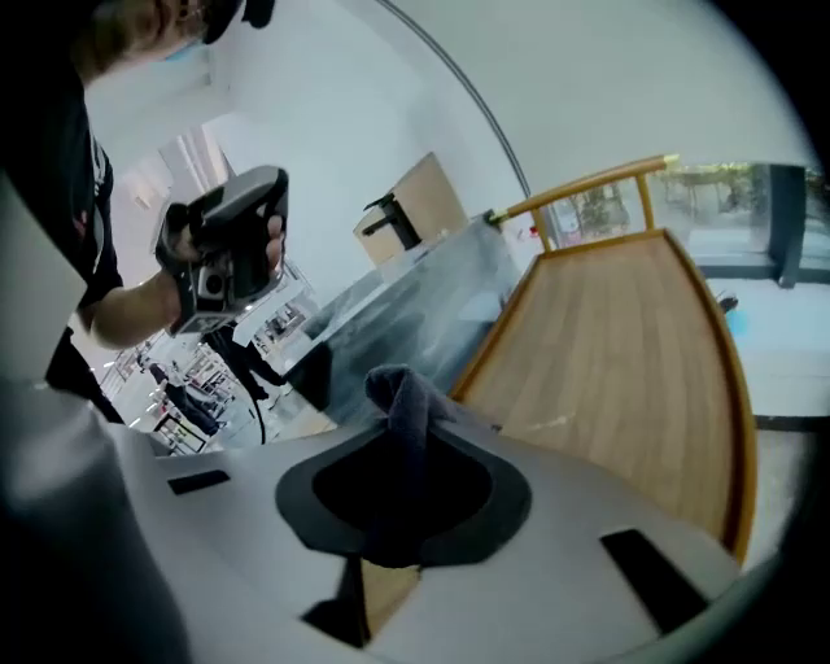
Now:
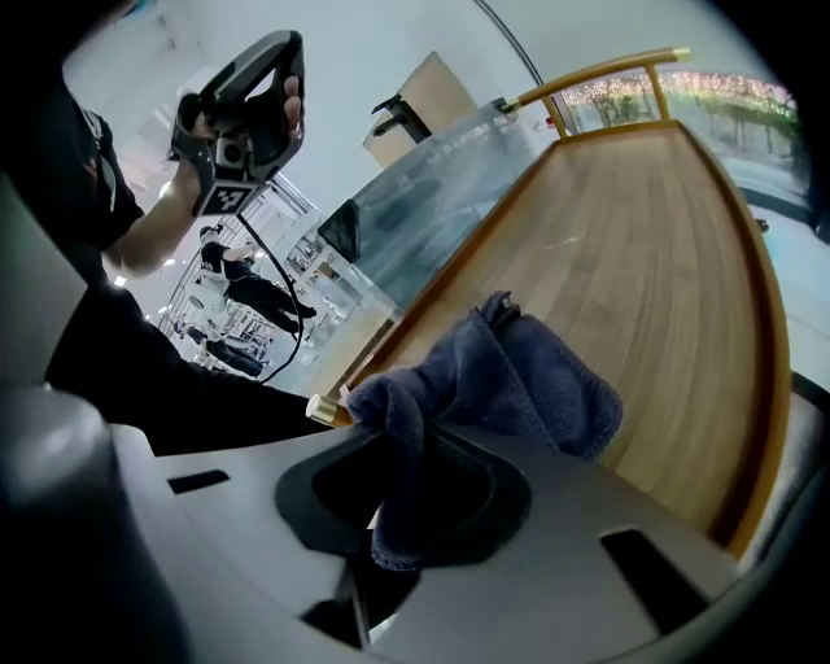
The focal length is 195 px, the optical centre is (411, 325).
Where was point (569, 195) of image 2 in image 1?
[559, 338]
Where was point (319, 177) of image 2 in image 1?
[308, 247]
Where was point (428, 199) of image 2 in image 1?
[410, 330]
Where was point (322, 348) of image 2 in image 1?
[286, 423]
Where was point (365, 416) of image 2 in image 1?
on the gripper
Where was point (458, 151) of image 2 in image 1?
[445, 272]
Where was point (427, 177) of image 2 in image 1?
[411, 305]
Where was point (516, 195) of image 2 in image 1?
[501, 325]
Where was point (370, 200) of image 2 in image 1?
[346, 336]
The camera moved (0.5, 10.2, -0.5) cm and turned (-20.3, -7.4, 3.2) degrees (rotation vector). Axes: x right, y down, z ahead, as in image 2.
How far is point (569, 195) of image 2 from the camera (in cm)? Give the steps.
Same point in image 1: (559, 338)
Lens distortion: too large to triangulate
Depth ≈ 18.0 cm
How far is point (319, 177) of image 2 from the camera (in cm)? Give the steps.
Same point in image 1: (308, 247)
Lens distortion: too large to triangulate
Depth ≈ 131.7 cm
